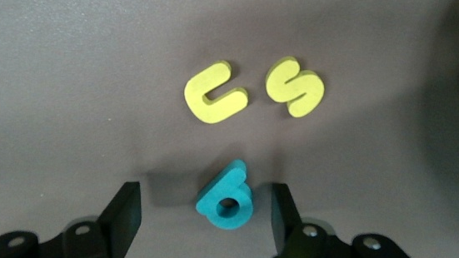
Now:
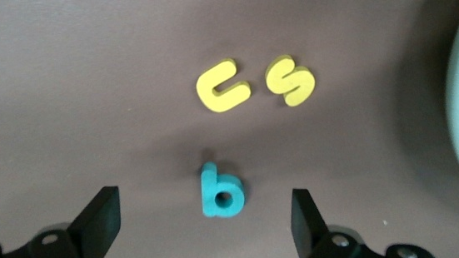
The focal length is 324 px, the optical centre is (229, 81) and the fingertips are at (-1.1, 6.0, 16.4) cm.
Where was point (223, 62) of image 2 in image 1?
[216, 65]
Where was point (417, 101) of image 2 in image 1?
[449, 113]
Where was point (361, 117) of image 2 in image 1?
[381, 132]
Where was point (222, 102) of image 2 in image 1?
[214, 112]
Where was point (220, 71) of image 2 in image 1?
[212, 75]
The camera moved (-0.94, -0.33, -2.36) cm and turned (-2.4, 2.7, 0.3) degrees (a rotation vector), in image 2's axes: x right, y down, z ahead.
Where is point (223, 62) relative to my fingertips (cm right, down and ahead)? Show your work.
In image 1: (216, 65)
Lens distortion: small
Without the rotation = (216, 65) rotated by (2.4, -2.7, -0.3) degrees = (200, 51)
Disparity in x = 200 - 223 = -23 px
Pixels from centre = 200 - 229 = -29 px
Depth = (focal length × move right - pixels from centre × move ahead) / disparity = (324 × (-0.94) - (-29) × (-2.36)) / (-23) = (-304.56 - 68.44) / (-23) = -373 / (-23) = 16.2 cm
Right of the camera = (x - centre x) × depth / focal length = (223 - 229) × 16.2 / 324 = -0.3 cm
Down from the camera = (y - centre y) × depth / focal length = (62 - 81) × 16.2 / 324 = -1.0 cm
Offset = (right, down, depth) - fingertips = (-0.3, -1.0, 16.2) - (-1.1, 6.0, 16.4) = (0.8, -7.0, -0.2) cm
Between the fingers? no
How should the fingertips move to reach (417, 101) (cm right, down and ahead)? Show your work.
In image 1: (449, 113)
Lens distortion: small
Without the rotation = (449, 113) rotated by (2.4, -2.7, -0.3) degrees = (427, 98)
Disparity in x = 427 - 417 = 10 px
Pixels from centre = 427 - 229 = 198 px
Depth = (focal length × move right - pixels from centre × move ahead) / disparity = (324 × (-0.94) - 198 × (-2.36)) / 10 = (-304.56 - (-467.28)) / 10 = 162.72 / 10 = 16.3 cm
Right of the camera = (x - centre x) × depth / focal length = (417 - 229) × 16.3 / 324 = 9.5 cm
Down from the camera = (y - centre y) × depth / focal length = (101 - 81) × 16.3 / 324 = 1.0 cm
Offset = (right, down, depth) - fingertips = (9.5, 1.0, 16.3) - (-1.1, 6.0, 16.4) = (10.6, -5.0, -0.1) cm
Between the fingers? no
